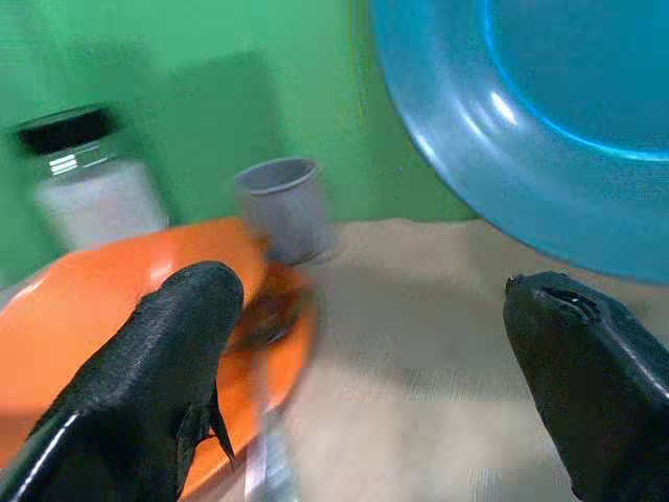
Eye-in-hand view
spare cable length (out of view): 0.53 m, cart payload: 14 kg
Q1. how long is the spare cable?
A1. 0.53 m

Q2. Camera distance of the spot at (462, 457)?
A2. 19.8 cm

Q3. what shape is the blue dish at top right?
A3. It looks round, with part of it cut off by the frame.

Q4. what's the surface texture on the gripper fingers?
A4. Wrinkled and shiny, like wrapped tape

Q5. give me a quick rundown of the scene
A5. Two black gripper fingers reach in over a beige surface with a green backdrop. There's orange dishware on the left, a grey cup and a dark-lidded jar behind it, and a blue dish at the upper right. Parts of the image are blurry, especially on the left.

